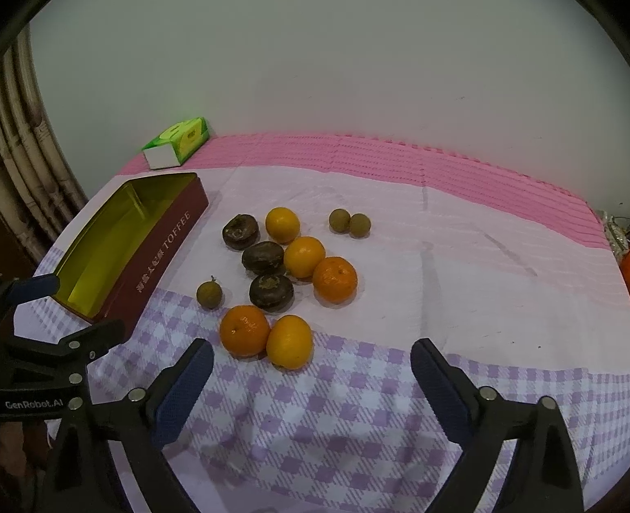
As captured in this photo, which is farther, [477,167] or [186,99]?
[186,99]

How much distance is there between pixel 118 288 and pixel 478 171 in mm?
547

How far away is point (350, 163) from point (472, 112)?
26.0 cm

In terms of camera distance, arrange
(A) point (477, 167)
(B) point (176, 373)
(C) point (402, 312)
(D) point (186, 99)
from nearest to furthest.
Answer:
(B) point (176, 373) < (C) point (402, 312) < (A) point (477, 167) < (D) point (186, 99)

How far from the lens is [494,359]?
0.17 m

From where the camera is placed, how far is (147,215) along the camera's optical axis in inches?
13.14

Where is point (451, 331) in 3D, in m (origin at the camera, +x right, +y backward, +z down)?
(0.122, -0.193, 0.064)

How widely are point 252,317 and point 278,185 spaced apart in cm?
22.2

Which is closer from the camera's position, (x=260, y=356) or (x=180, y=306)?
(x=260, y=356)

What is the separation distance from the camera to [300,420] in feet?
0.51

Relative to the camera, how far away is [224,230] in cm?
26.4

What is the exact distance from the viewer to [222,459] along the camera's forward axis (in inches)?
5.21

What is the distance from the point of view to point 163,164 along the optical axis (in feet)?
1.44

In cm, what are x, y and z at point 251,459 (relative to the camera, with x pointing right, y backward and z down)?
(-4.6, -13.4, 14.6)

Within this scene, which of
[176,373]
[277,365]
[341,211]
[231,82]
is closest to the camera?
[176,373]

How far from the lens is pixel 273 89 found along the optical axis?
1.344 ft

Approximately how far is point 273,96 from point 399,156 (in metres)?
0.27

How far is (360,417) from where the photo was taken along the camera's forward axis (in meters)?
0.15

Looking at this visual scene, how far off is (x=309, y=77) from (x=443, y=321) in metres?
0.44

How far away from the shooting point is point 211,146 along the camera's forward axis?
0.48m

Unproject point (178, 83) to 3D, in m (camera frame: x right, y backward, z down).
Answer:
(-0.306, -0.410, -0.401)

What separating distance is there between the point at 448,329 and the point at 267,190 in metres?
0.28

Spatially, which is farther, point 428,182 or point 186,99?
point 186,99
